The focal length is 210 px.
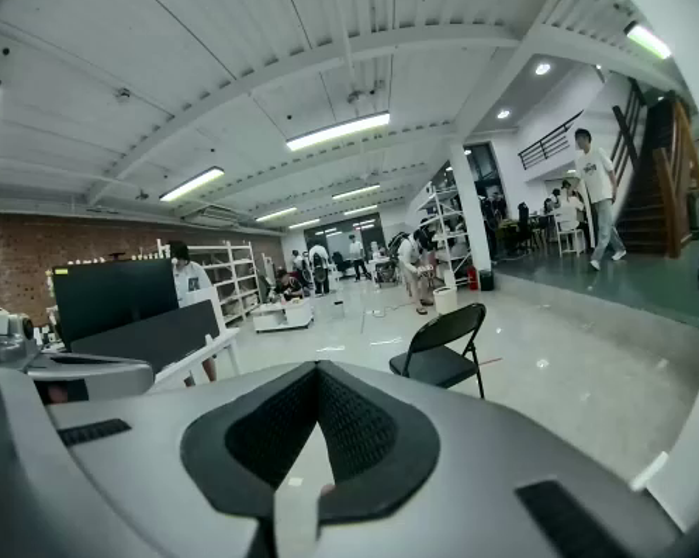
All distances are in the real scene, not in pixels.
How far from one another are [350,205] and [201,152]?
11.858 feet

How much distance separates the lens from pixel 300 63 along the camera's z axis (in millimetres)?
1205

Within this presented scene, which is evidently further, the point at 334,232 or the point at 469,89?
the point at 334,232

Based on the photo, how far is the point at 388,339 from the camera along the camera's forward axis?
8.602 ft

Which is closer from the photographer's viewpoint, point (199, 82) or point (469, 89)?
point (199, 82)

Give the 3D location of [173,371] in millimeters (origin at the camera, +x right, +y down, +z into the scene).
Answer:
(-791, 455, 755)

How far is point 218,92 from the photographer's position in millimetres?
1283

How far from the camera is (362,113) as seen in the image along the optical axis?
2343 millimetres

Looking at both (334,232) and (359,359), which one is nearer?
(359,359)

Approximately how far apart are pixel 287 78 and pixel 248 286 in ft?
15.82

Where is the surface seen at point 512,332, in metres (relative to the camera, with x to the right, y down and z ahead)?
(1.703, 0.578, 1.974)

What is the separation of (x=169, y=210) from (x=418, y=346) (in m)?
5.20

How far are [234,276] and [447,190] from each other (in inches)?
197.87

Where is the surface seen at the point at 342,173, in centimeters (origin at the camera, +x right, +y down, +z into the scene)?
(-11.6, -235.3, 441.2)

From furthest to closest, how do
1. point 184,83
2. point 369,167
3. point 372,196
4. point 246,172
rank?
point 372,196 → point 369,167 → point 246,172 → point 184,83

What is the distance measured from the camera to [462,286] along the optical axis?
406.4cm

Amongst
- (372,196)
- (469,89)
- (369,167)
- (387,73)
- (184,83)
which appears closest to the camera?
(184,83)

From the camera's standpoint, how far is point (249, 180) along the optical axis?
3405 mm

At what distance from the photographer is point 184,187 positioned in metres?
2.23

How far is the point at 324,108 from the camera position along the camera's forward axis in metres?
2.10

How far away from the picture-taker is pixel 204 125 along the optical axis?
1710mm

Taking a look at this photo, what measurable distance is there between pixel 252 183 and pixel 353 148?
6.383ft

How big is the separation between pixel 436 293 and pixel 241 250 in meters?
4.66
